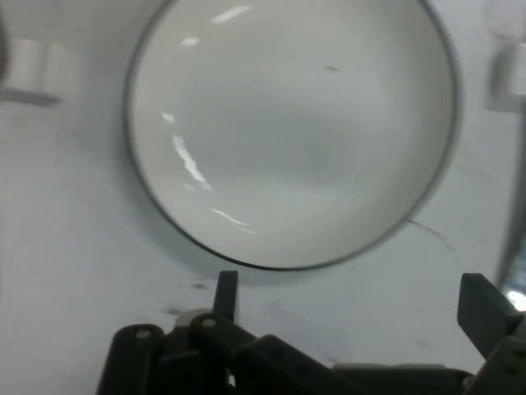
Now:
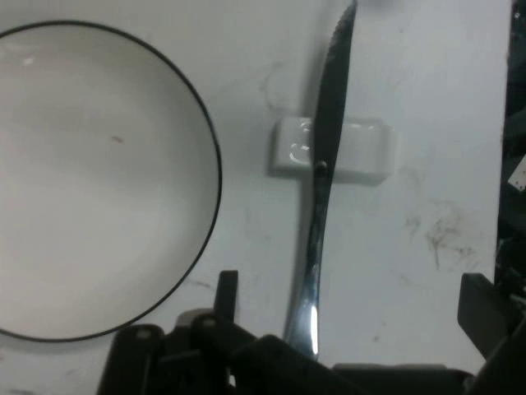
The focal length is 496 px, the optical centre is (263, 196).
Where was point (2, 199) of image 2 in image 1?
[216, 125]
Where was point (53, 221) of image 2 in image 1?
[265, 148]
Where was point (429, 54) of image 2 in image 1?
out of view
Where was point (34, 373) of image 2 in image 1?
[247, 296]
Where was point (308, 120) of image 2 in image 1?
out of view
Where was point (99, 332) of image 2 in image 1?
[320, 257]
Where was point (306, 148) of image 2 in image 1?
out of view
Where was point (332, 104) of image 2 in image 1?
out of view
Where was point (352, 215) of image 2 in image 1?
out of view
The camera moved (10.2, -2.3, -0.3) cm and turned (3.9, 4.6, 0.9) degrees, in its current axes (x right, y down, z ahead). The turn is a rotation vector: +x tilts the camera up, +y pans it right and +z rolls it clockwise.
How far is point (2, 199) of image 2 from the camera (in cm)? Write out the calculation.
In image 1: (216, 125)
Lens distortion: small
Corrected for the turn = (216, 125) rotated by (-3.9, -4.6, -0.9) degrees = (175, 160)
Disparity in x = 175 - 2 = 173 px
Pixels from centre = 175 - 263 = -88 px
Depth = (focal length * move right - pixels from centre * move ahead) / disparity = (496 * 10.2 - (-88) * (-0.3)) / 173 = (5059.2 - 26.4) / 173 = 5032.8 / 173 = 29.1 cm
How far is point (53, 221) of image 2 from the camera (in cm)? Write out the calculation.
In image 1: (265, 148)
Lens distortion: small
Corrected for the turn = (265, 148) rotated by (-3.9, -4.6, -0.9) degrees = (225, 182)
Disparity in x = 225 - 53 = 172 px
Pixels from centre = 225 - 263 = -38 px
Depth = (focal length * move right - pixels from centre * move ahead) / disparity = (496 * 10.2 - (-38) * (-0.3)) / 172 = (5059.2 - 11.4) / 172 = 5047.8 / 172 = 29.3 cm
